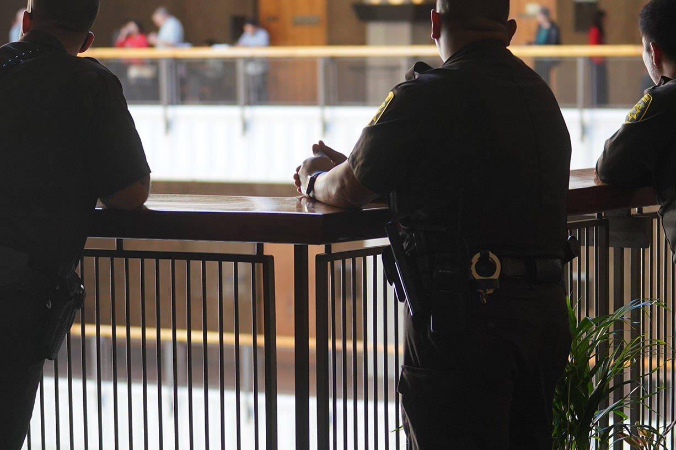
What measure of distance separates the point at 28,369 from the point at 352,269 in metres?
0.83

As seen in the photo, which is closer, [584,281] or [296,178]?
[296,178]

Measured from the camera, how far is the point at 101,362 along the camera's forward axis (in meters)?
4.78

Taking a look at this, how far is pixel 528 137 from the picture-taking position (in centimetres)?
407

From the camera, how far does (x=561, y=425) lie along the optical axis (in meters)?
4.48

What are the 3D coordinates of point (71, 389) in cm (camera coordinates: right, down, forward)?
(-72, 45, 477)

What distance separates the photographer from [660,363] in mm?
5230

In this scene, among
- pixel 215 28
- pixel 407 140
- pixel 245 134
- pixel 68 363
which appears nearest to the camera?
pixel 407 140

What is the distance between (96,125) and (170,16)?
84.3 ft

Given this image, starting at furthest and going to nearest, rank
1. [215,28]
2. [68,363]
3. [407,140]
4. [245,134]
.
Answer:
[215,28] > [245,134] > [68,363] > [407,140]

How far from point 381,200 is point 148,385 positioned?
0.86m

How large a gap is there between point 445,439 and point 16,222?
1.13 metres

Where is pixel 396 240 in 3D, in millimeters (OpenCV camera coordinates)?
(136, 37, 4121)

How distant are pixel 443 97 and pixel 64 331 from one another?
1066 mm

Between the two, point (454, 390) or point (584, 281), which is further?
point (584, 281)

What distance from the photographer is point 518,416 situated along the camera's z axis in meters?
4.17

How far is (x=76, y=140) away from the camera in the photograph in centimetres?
419

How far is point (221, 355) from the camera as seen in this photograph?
4393mm

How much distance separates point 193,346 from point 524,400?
101 centimetres

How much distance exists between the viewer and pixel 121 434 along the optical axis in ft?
19.1

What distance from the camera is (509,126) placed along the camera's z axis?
4046 millimetres

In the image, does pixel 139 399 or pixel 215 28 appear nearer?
pixel 139 399

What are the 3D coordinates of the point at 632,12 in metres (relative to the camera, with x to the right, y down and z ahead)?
(4.40, -3.17, 26.34)
